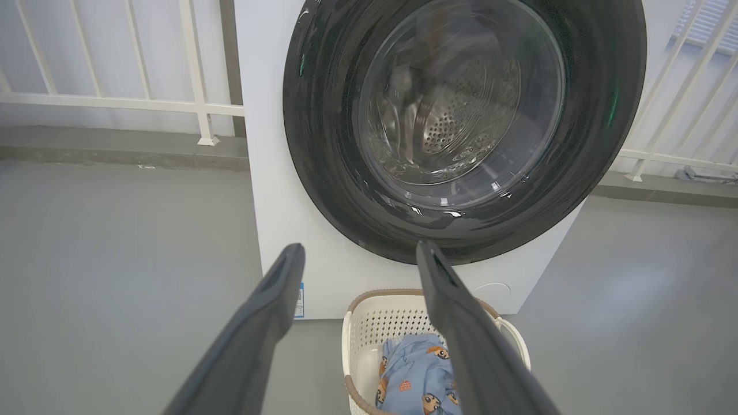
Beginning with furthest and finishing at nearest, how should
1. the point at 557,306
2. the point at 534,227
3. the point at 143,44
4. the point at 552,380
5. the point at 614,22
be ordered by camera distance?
the point at 143,44 → the point at 557,306 → the point at 552,380 → the point at 534,227 → the point at 614,22

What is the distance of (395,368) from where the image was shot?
47.0 centimetres

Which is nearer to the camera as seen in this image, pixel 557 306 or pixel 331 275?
pixel 331 275

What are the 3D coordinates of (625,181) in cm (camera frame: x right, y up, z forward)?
(135.6, 10.6, 146.0)

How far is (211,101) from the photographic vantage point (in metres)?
1.102

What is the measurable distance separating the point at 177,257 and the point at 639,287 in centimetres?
132.5

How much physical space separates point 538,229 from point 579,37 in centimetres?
27.9

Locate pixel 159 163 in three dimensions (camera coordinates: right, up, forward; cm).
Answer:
(-83.3, 15.1, 111.9)

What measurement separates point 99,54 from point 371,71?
1205 millimetres

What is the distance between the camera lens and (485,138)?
0.467m

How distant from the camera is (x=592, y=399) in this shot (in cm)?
52.4

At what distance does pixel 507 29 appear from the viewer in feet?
1.179

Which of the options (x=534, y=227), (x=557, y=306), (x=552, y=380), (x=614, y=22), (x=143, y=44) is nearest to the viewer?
(x=614, y=22)

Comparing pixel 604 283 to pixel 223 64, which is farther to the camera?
pixel 223 64

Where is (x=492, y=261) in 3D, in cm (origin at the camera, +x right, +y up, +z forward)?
(24.4, -11.9, 56.2)

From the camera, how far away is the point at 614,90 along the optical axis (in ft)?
1.187

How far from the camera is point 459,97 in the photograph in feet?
1.414

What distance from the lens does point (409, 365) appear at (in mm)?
457

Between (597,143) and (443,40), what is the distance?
26.6 cm

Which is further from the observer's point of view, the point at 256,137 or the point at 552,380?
the point at 552,380

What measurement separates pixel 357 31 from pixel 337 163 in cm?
16.0

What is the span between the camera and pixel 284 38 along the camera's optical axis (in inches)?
12.81

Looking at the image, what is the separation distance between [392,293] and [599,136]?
41.8cm
